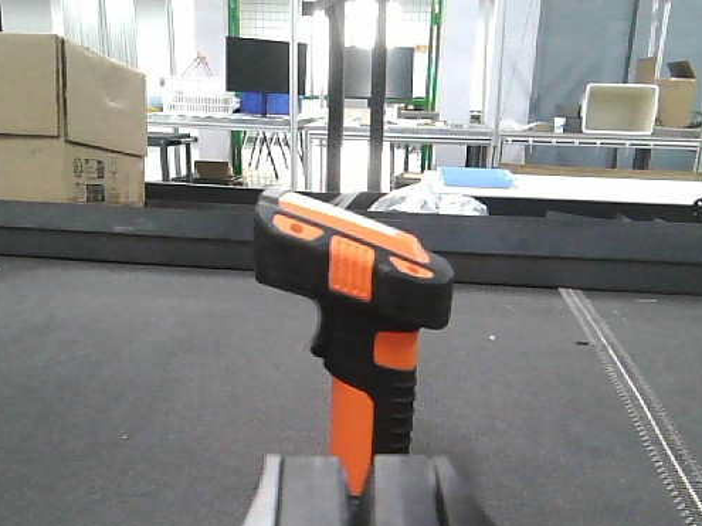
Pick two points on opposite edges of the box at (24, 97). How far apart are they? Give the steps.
Actual span ≈ 22.1 cm
Opposite edges: (20, 199), (27, 34)
Apparent span = √((27 − 20)² + (199 − 34)²) = 165 px
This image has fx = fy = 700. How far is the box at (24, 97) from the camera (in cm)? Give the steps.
Distance = focal length × actual span ÷ apparent span = 700 × 22.1 ÷ 165 = 93.8 cm
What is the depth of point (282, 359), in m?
0.65
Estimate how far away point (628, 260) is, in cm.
88.7
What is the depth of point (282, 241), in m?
0.32
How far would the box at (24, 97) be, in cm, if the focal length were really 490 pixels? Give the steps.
Distance = focal length × actual span ÷ apparent span = 490 × 22.1 ÷ 165 = 65.6 cm
